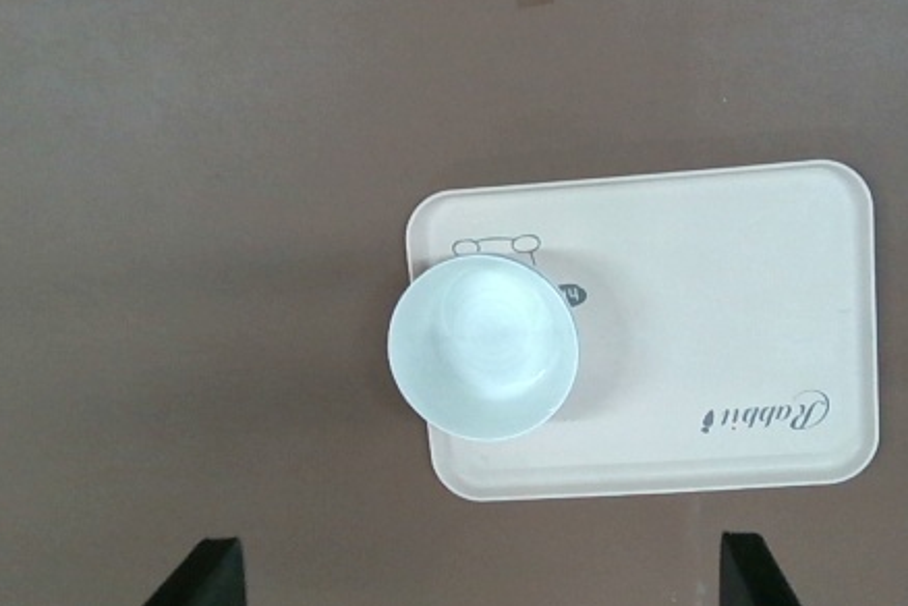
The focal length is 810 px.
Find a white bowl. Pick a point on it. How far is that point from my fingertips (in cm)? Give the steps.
Where the fingertips would meet: pixel (486, 549), depth ≈ 16.4 cm
White bowl: pixel (481, 331), depth ≈ 54.1 cm
Ahead = object depth - fingertip depth = 54.1 - 16.4 = 37.7 cm
Right of the fingertips ≈ -2.7 cm
Down from the fingertips ≈ -0.5 cm
Straight-line distance = sqrt(ahead^2 + right^2 + down^2) = sqrt(37.7^2 + (-2.7)^2 + (-0.5)^2) = 37.8 cm
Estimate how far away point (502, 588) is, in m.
0.59
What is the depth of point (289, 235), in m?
0.56
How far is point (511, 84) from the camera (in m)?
0.53
